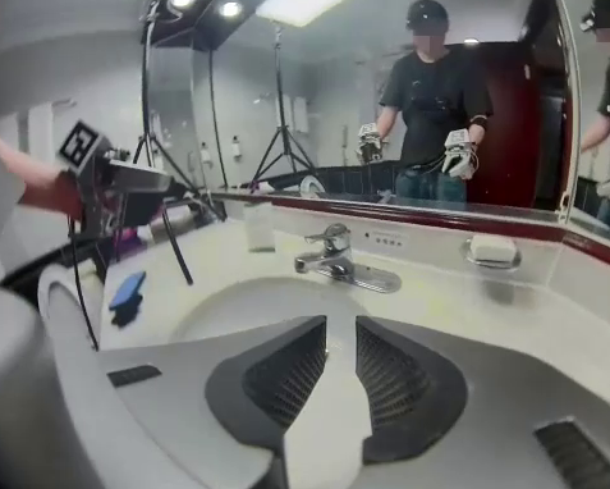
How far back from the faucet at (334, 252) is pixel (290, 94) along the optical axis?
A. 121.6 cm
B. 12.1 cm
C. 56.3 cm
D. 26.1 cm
A.
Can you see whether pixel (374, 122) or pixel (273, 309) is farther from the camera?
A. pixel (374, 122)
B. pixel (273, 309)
A.
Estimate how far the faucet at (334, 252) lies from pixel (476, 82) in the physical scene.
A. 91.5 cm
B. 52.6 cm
A.
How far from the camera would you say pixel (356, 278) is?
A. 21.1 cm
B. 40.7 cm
B.
